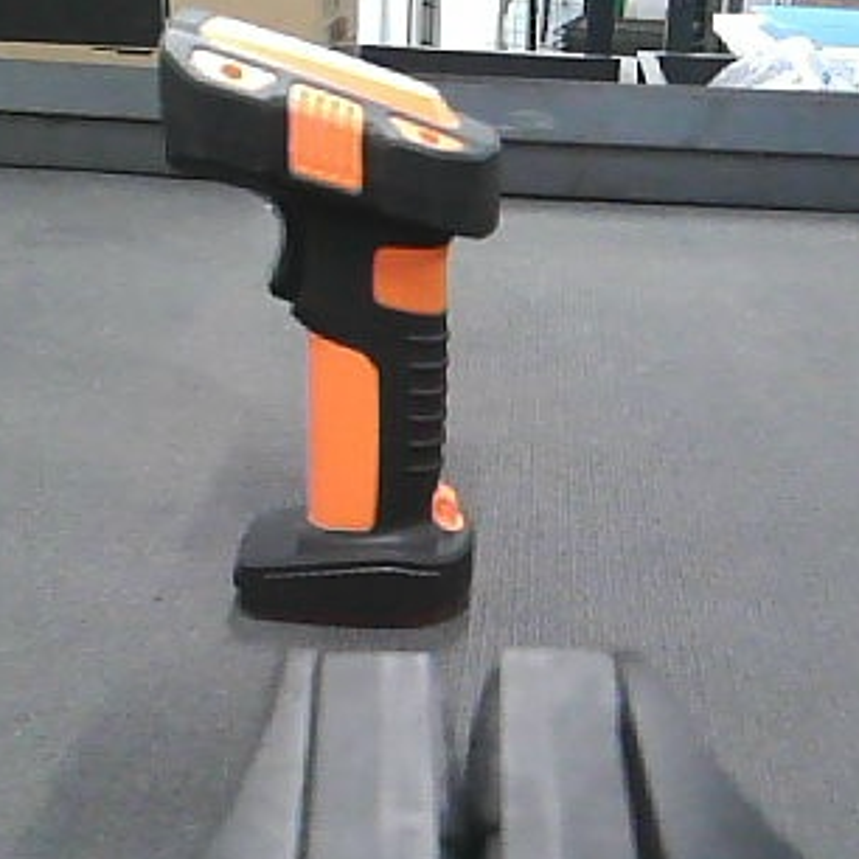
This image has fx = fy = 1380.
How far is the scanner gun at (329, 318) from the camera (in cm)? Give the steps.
Real size ≈ 18.0 cm
Opposite edges: (329, 49), (329, 624)
Size in pixels = 624 - 49 = 575 px
Depth = focal length · real size / size in pixels = 1380 · 18.0 / 575 = 43.2 cm
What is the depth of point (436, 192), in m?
0.40
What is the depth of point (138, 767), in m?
0.37
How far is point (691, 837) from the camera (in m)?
0.09
